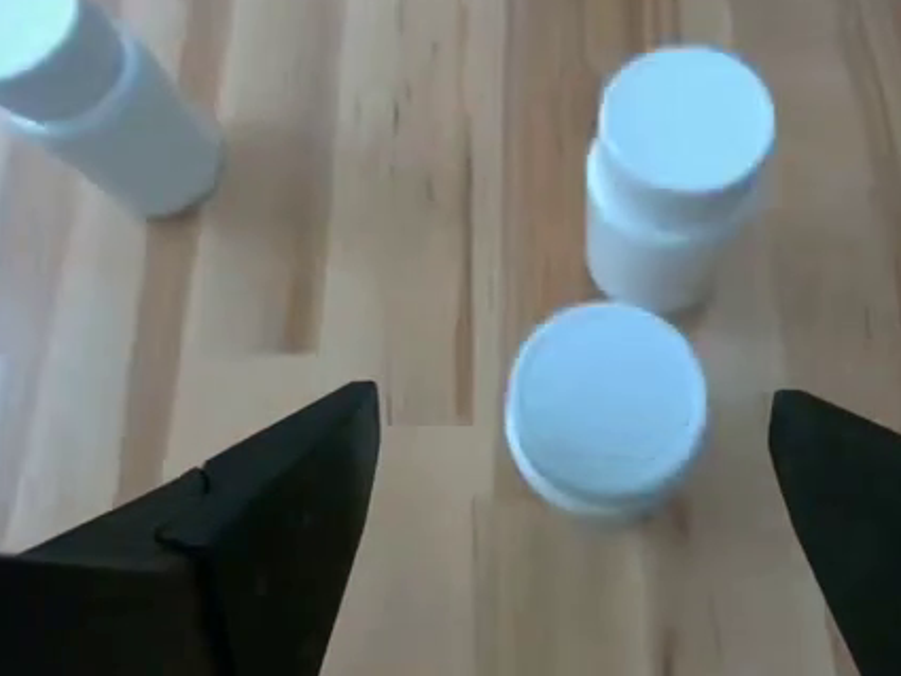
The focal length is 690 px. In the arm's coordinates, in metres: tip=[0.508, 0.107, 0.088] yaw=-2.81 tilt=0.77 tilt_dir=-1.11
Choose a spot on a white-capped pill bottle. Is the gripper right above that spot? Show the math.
White-capped pill bottle: at (607, 410)
Going straight down, the gripper lands at: (590, 439)
Offset right in the picture ≈ 0.003 m
Offset up in the picture ≈ 0.005 m
Picture right, in the arm's axes = (cos(yaw), sin(yaw)) = (cos(-2.81), sin(-2.81)) = (-0.946, -0.326)
Picture up, in the arm's axes = (-sin(yaw), cos(yaw)) = (0.326, -0.946)
Move = offset right × picture right + offset up × picture up = 0.003 × (-0.946, -0.326) + 0.005 × (0.326, -0.946) = (-0.001, -0.006) m
Goal = tip + move = (0.508, 0.107) + (-0.001, -0.006) = (0.507, 0.101) m
Distance to move = √((-0.001)² + (-0.006)²) = 0.006 m
Lined up (within 0.02 m)? 0.006 < 0.02, so yes
